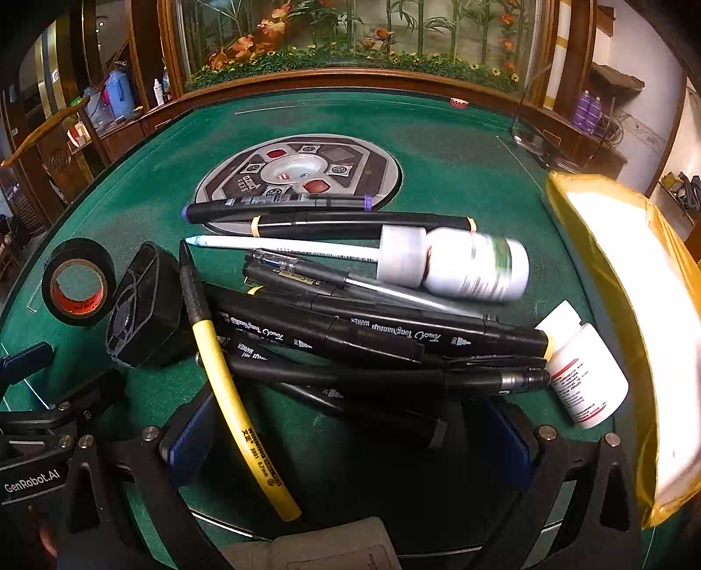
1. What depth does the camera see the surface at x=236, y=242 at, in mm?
Around 162 millimetres.
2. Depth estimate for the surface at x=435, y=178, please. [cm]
Around 22.0 centimetres.
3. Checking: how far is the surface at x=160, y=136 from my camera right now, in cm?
Around 38.3 centimetres.
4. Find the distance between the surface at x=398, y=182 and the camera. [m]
Around 0.213 metres.
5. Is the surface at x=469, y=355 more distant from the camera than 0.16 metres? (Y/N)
N.
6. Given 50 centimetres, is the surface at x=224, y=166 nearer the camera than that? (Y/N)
Y.
